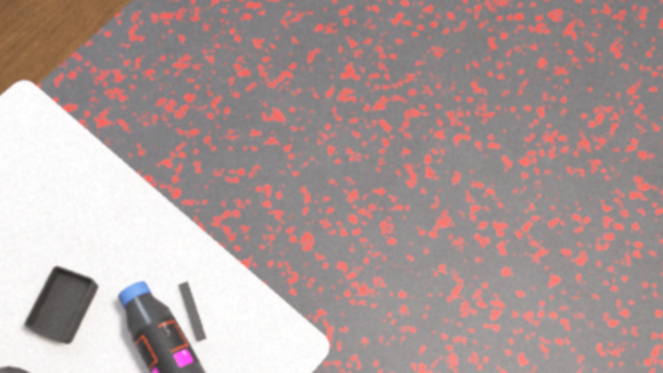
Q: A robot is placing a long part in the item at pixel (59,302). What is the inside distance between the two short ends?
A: around 2.4 inches
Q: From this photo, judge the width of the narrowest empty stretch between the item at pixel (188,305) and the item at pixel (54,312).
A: around 3.1 inches
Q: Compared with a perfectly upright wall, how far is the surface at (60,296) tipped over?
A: around 90°
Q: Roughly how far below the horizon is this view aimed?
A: around 66°
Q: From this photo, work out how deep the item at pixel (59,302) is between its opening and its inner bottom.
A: around 0.6 inches
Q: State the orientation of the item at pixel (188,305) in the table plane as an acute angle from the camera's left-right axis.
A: around 69°
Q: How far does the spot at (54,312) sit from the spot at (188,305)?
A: around 5.1 inches
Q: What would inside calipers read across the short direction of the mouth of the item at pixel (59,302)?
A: around 1.6 inches
